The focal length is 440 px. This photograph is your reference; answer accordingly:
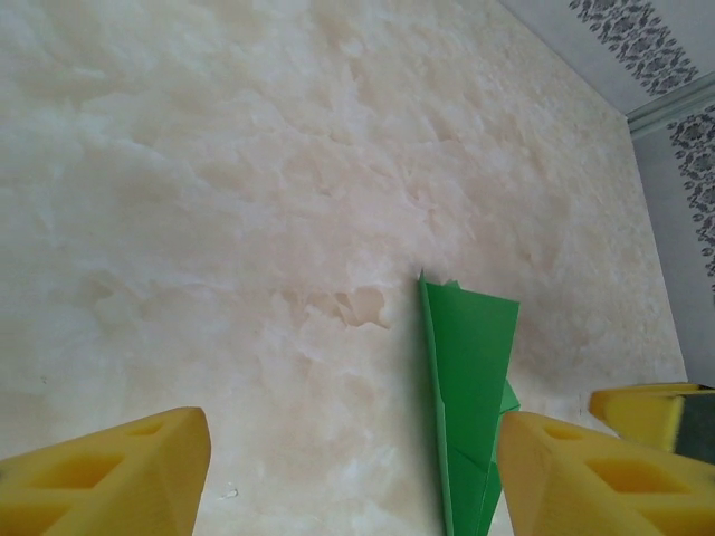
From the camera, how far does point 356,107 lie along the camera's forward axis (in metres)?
0.324

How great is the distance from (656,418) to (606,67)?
2.195 feet

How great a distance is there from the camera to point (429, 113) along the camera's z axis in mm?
381

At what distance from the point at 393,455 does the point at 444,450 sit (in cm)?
3.6

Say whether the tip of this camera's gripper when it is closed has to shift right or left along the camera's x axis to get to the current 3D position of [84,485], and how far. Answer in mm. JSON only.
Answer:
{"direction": "left", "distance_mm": 46}

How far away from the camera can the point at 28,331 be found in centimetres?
17.1

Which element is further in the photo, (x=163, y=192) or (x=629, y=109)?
(x=629, y=109)

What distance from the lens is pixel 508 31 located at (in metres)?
0.535

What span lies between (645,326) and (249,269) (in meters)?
0.549

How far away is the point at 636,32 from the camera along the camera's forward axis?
2.098ft

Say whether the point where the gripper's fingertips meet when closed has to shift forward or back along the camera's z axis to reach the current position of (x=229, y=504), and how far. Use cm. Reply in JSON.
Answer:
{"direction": "forward", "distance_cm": 10.6}

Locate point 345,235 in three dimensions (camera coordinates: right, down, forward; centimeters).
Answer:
(-0.3, -2.4, 28.6)

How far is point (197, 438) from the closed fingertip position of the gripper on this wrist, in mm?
32

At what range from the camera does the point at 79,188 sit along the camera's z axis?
19.5 cm

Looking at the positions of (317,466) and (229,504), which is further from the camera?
(317,466)

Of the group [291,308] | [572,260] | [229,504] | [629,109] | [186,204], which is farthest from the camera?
[629,109]

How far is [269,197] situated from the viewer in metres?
0.257

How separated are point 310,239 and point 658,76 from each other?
2.499ft

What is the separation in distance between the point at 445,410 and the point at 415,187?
0.548ft

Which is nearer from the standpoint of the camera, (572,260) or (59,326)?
(59,326)

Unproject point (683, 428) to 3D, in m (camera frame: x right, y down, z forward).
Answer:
(0.165, 0.077, 0.215)

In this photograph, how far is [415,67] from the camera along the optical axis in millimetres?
385

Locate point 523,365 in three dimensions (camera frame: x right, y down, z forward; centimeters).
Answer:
(14.7, 8.0, 37.2)

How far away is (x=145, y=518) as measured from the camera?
0.068 meters

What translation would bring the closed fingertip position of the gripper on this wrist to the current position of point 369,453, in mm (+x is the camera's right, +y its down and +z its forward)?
(10, 71, 160)

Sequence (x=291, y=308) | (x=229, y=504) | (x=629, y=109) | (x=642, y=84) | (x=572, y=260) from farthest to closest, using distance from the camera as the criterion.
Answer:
(x=629, y=109), (x=642, y=84), (x=572, y=260), (x=291, y=308), (x=229, y=504)

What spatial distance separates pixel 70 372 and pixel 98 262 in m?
0.048
